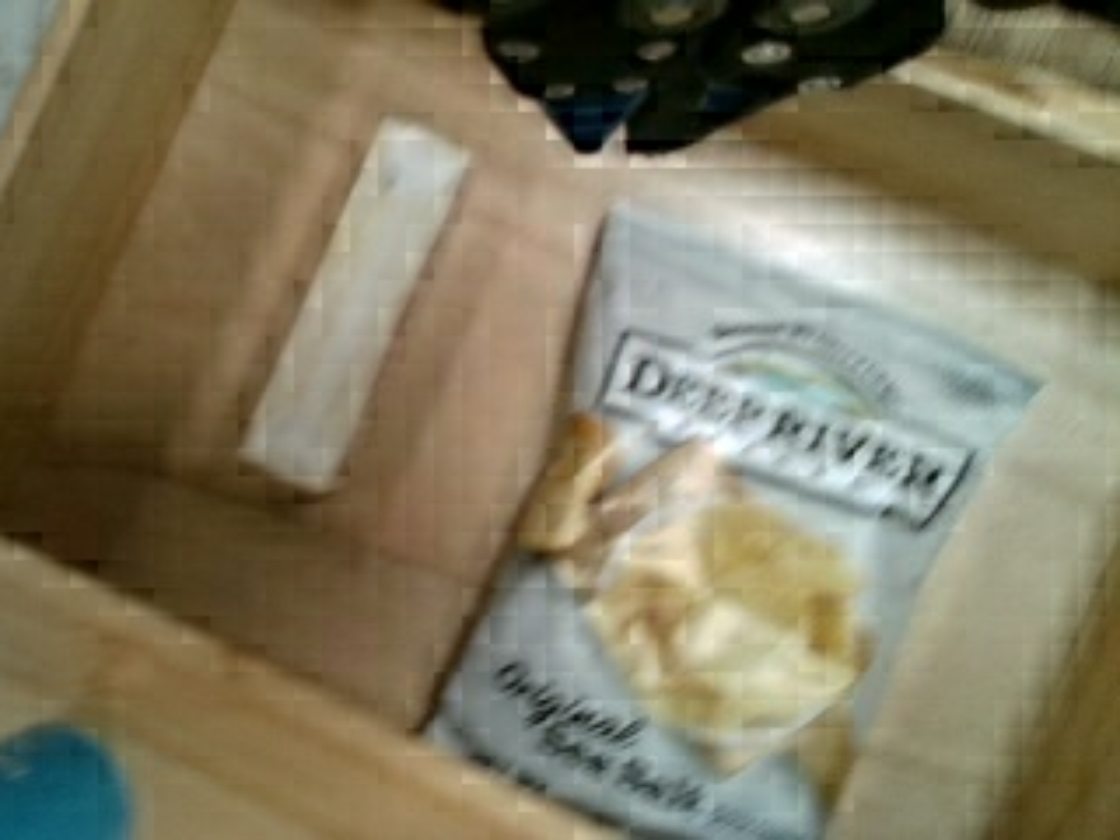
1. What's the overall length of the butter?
about 11.8 cm
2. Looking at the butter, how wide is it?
about 2.9 cm
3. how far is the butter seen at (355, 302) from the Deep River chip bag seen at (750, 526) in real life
about 13.4 cm
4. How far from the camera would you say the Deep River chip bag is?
about 30.9 cm
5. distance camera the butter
about 33.2 cm
